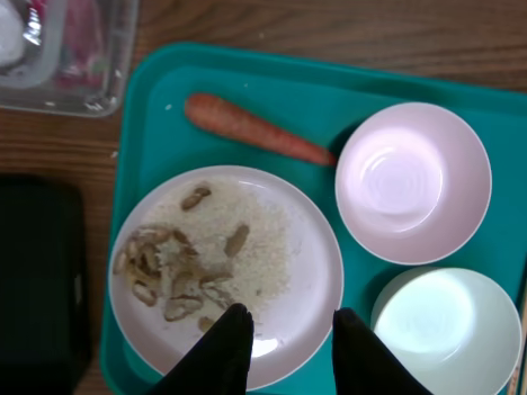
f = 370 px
gripper needs to line up with the carrot at (219, 117). which way should it move sideways, left or right?

Left.

The carrot at (219, 117) stays where it is. Does the round plate at (296, 316) need to move up or down in the image to get there?

Up.

